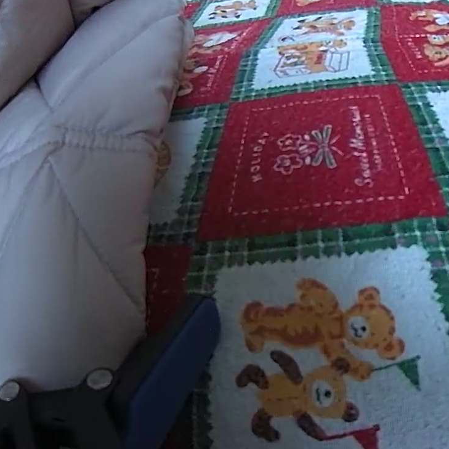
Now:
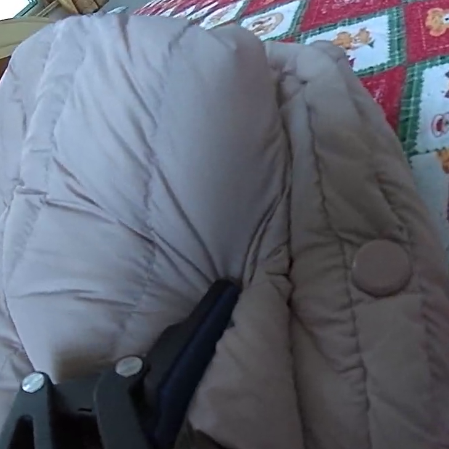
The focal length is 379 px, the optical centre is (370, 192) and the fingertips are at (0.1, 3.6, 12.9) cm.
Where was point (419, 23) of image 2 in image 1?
out of view
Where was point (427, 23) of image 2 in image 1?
out of view
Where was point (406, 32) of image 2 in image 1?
[281, 3]
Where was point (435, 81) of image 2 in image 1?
[290, 23]
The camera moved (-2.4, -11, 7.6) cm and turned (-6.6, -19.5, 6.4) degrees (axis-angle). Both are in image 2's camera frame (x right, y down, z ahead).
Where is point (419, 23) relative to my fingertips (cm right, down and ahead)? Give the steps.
Same point in image 1: out of view, so can't triangulate
Depth ≈ 25.6 cm
Right of the camera ≈ 3.5 cm
Down from the camera ≈ -12.4 cm
Offset = (right, down, depth) - fingertips = (3.5, -12.4, 25.6) - (0.1, 3.6, 12.9) = (3.4, -16.0, 12.7) cm
Between the fingers? no
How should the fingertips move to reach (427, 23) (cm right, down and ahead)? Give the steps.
Same point in image 1: out of view, so can't triangulate
Depth ≈ 25.2 cm
Right of the camera ≈ 4.1 cm
Down from the camera ≈ -12.2 cm
Offset = (right, down, depth) - fingertips = (4.1, -12.2, 25.2) - (0.1, 3.6, 12.9) = (4.0, -15.8, 12.3) cm
Between the fingers? no
